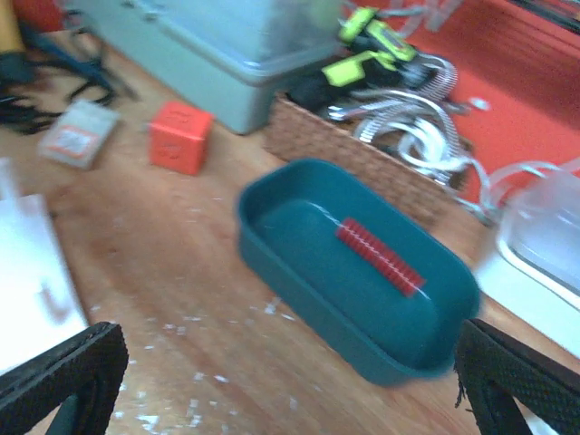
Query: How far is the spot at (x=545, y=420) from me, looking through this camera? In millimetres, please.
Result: 63
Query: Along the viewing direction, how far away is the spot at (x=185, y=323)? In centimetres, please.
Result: 30.7
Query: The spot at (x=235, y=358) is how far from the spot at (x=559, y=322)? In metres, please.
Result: 0.366
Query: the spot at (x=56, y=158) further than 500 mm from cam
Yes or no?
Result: no
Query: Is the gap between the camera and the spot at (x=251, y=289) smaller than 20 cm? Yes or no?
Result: no
